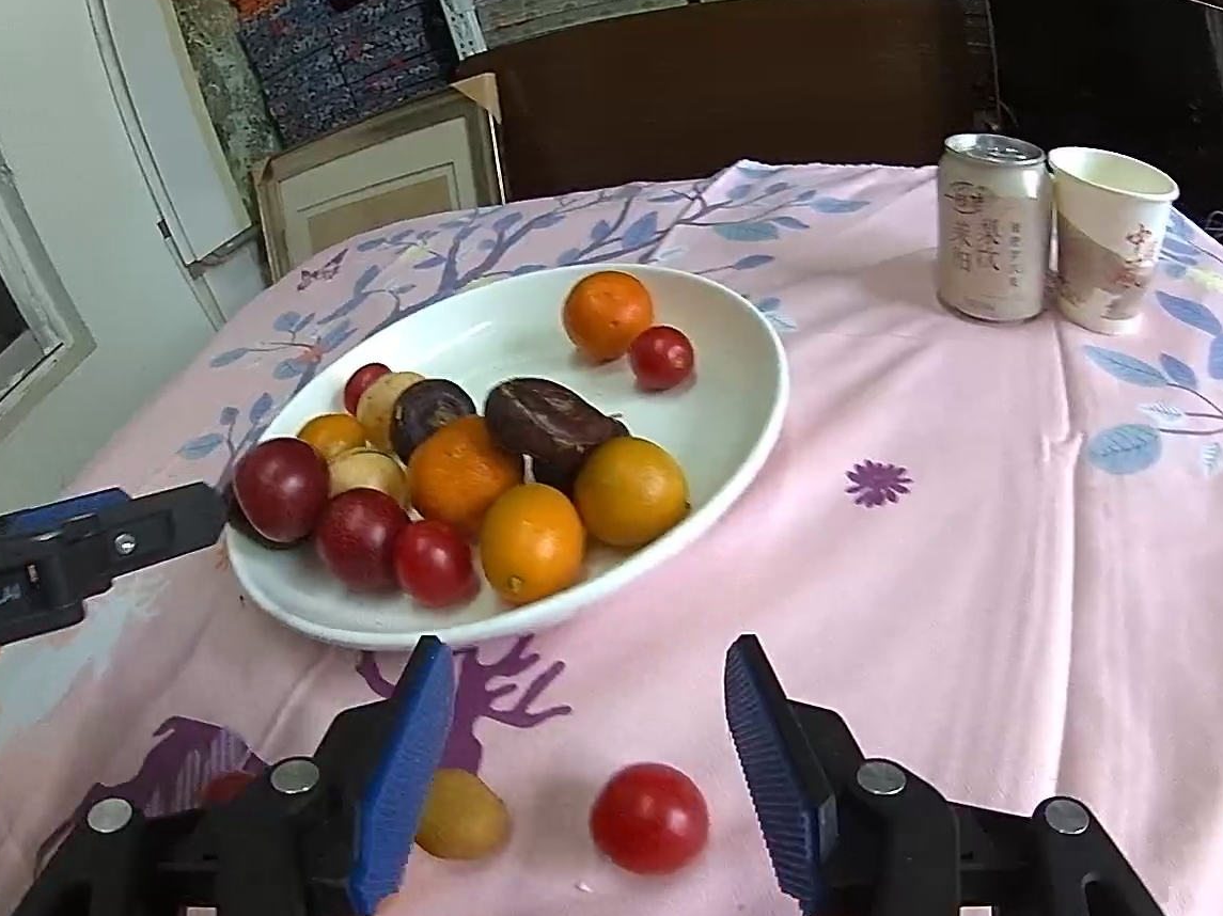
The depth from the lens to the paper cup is 21.0 centimetres.
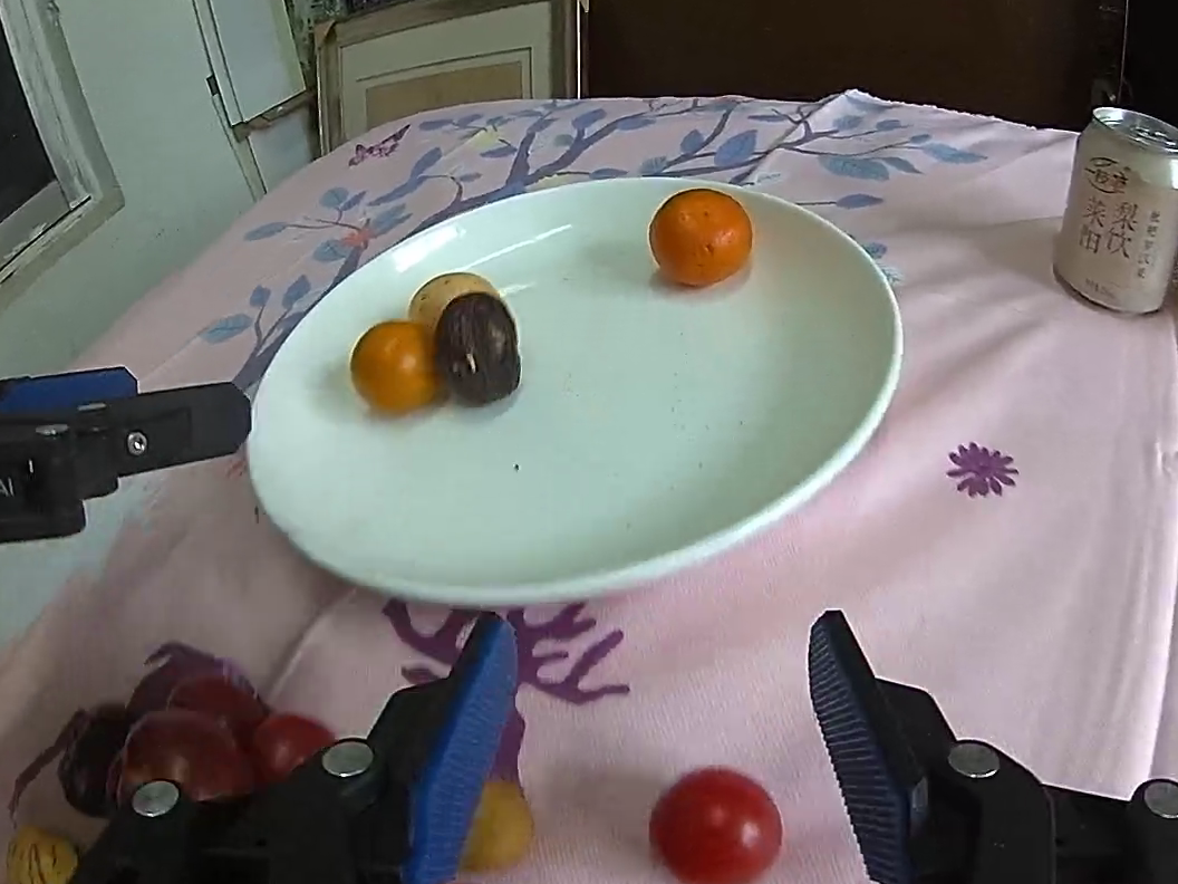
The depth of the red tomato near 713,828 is 13.3 centimetres.
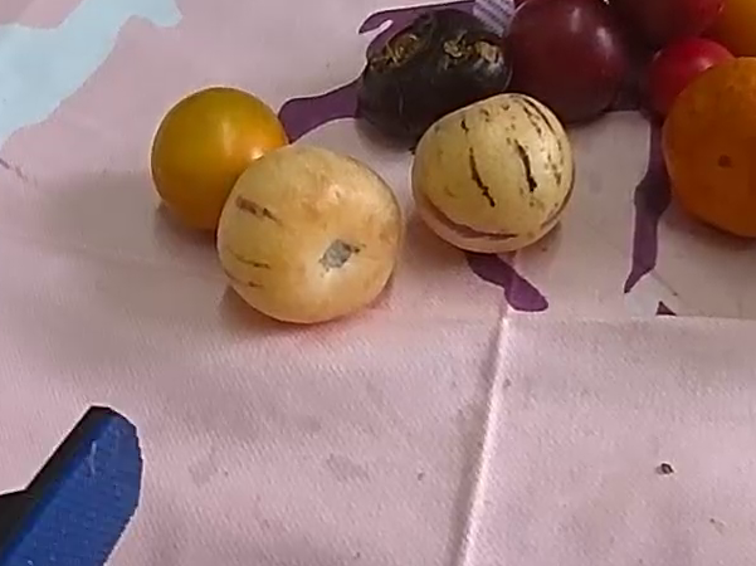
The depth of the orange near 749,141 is 17.9 centimetres.
